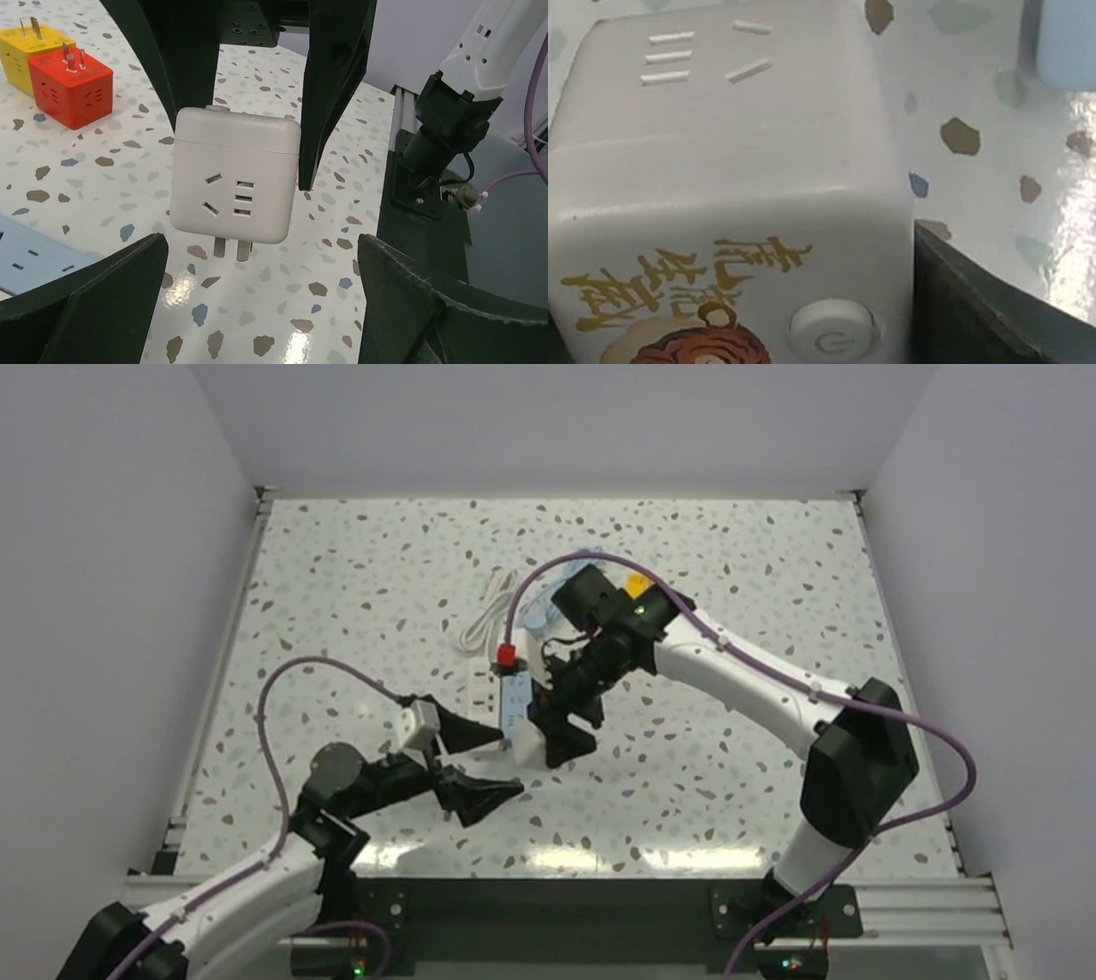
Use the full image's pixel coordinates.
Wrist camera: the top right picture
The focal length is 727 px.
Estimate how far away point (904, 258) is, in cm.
10.4
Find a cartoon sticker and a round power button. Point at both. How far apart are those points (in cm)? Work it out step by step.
Cartoon sticker: at (677, 313), depth ≈ 10.9 cm
Round power button: at (833, 333), depth ≈ 10.9 cm
Difference in the image plane ≈ 2.4 cm
Depth difference = 10.9 - 10.9 = 0.0 cm
Distance = sqrt(difference in the image plane^2 + depth difference^2) = sqrt(2.4^2 + 0.0^2) = 2.4 cm
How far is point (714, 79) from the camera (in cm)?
11.8
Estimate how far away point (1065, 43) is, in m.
0.23
